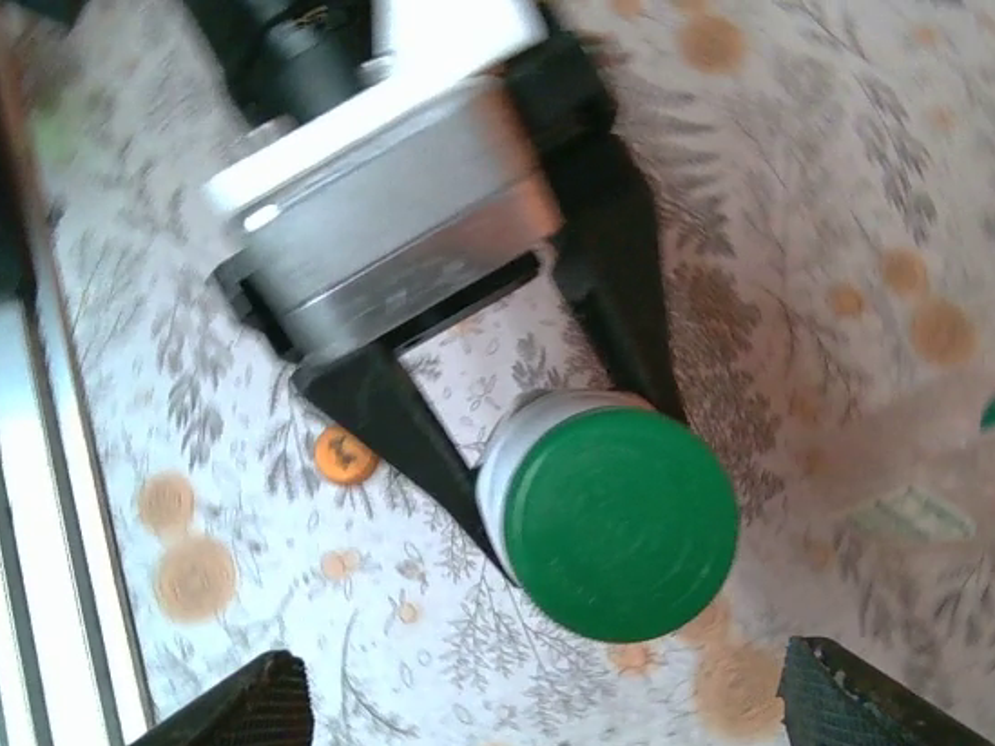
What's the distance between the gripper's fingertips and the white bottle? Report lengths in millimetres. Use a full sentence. The white bottle is located 221 mm from the end effector's fingertips.
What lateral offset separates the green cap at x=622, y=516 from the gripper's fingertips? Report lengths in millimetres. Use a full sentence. Laterally, the green cap at x=622, y=516 lies away from the gripper tips by 12 mm to the right.
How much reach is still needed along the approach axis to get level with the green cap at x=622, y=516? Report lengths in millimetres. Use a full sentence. The remaining forward travel before the fingers are even with the green cap at x=622, y=516 is 25 mm.
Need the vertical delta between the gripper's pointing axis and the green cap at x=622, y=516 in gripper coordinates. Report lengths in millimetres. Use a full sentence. The gripper's vertical error to the green cap at x=622, y=516, expressed in its own frame, is 9 mm up.
